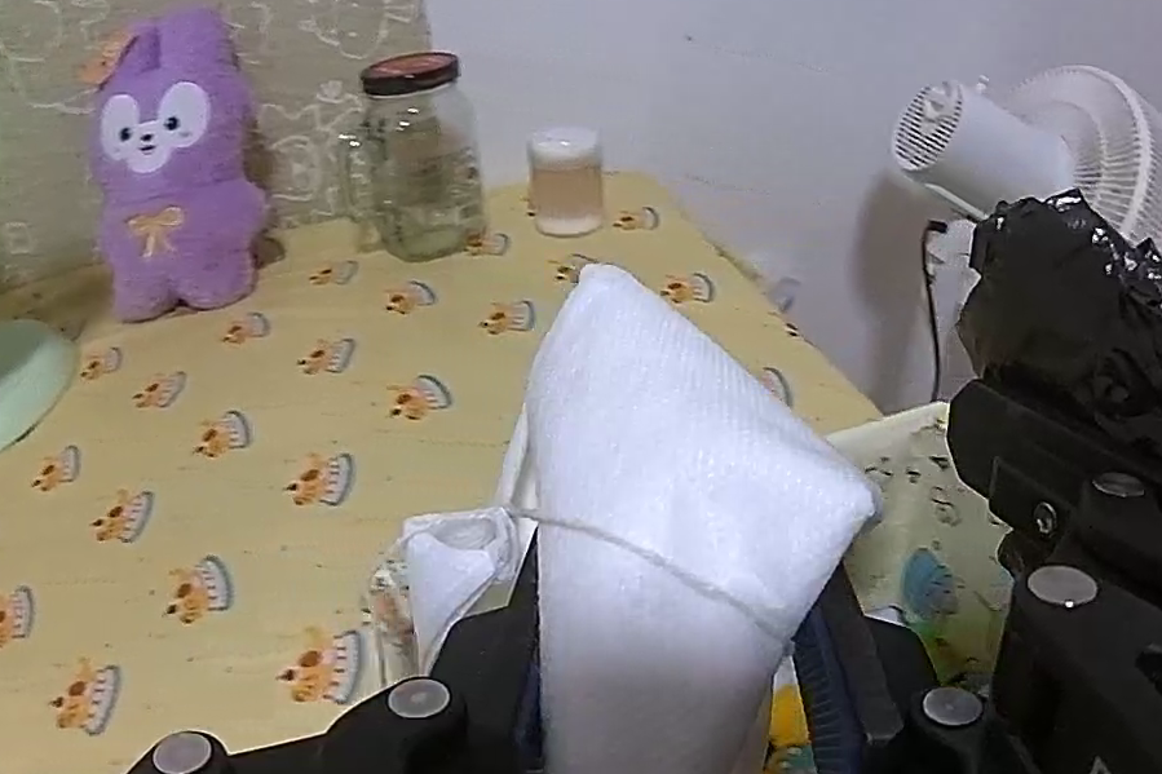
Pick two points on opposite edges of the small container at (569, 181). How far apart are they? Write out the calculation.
Actual size ≈ 8.1 cm
Opposite edges: (563, 131), (568, 237)
Size in pixels = √((568 - 563)² + (237 - 131)²) = 106 px
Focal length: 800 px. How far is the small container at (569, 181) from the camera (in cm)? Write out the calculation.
Distance from the camera = focal length × actual size / size in pixels = 800 × 8.1 / 106 = 61.1 cm
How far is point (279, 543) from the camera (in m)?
0.331
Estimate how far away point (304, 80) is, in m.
0.565
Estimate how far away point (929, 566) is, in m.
0.266
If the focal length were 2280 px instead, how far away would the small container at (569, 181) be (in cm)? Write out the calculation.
Distance from the camera = focal length × actual size / size in pixels = 2280 × 8.1 / 106 = 174.2 cm
